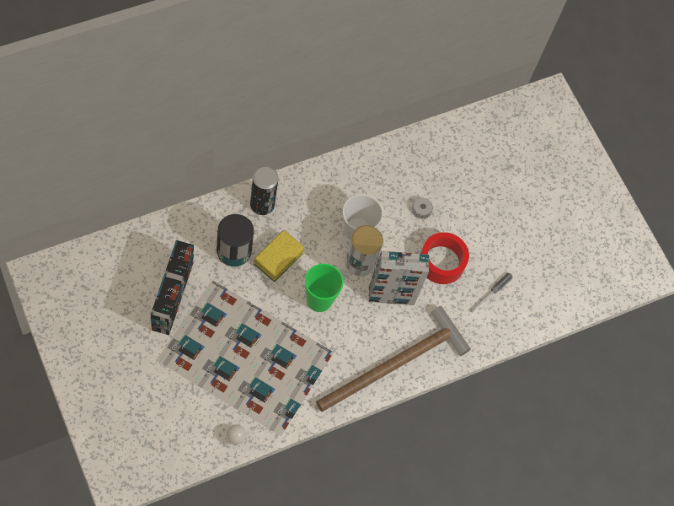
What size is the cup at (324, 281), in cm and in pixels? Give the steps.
Physical span ~ 9.6 cm
Edges: (324, 264), (324, 310)
Span in the image = 310 - 264 = 46 px
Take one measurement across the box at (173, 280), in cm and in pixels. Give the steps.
Physical span ~ 18.9 cm
Edges: (157, 332), (186, 243)
Span in the image = sqrt((186 - 157)**2 + (332 - 243)**2) = 94 px
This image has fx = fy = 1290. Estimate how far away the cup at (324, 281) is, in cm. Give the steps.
Distance from the camera = focal length * physical span / span in the image = 1290 * 9.6 / 46 = 269.2 cm
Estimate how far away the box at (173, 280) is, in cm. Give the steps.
Distance from the camera = focal length * physical span / span in the image = 1290 * 18.9 / 94 = 259.4 cm
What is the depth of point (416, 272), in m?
2.565
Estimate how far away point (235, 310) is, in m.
2.677
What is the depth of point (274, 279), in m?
2.701
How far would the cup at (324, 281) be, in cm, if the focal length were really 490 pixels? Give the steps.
Distance from the camera = focal length * physical span / span in the image = 490 * 9.6 / 46 = 102.3 cm
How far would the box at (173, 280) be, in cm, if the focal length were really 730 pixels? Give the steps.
Distance from the camera = focal length * physical span / span in the image = 730 * 18.9 / 94 = 146.8 cm
